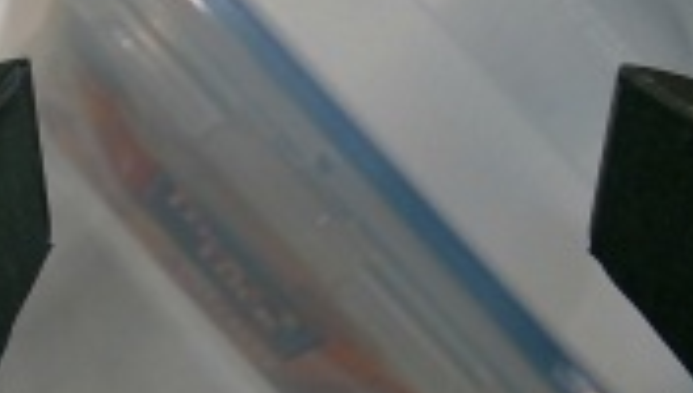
- Range to the surface at (25, 391) in millimeters? Leave out the unit.
= 133
- Range to the surface at (41, 9) in millimeters? Leave out the unit.
= 159
- Range to the surface at (313, 383) in millimeters? Leave out the unit.
= 149
- Range to the surface at (159, 273) in millimeters? Leave out the unit.
= 152
- What is the Euclidean distance between the surface at (41, 9) and the surface at (159, 273) in millimeters? Leave out the unit.
= 57
- Can you estimate how far the surface at (25, 391) is from the surface at (313, 383) in millimeters? Leave out the unit.
= 48
